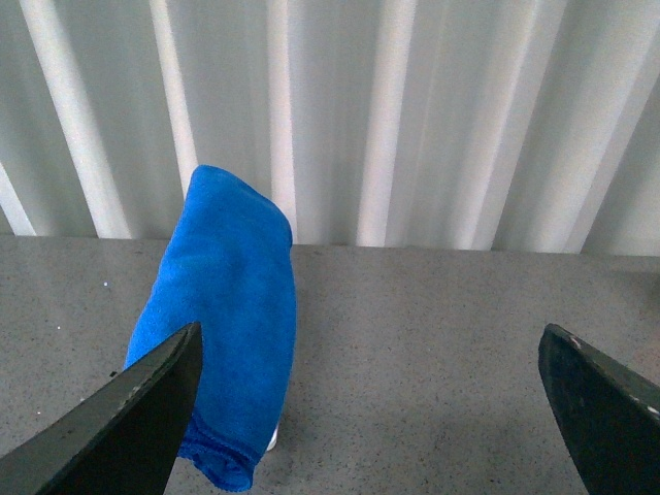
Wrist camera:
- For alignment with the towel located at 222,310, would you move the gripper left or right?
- Left
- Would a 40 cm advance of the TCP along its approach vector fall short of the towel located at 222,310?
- No
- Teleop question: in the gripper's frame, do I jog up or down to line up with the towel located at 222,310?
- Down
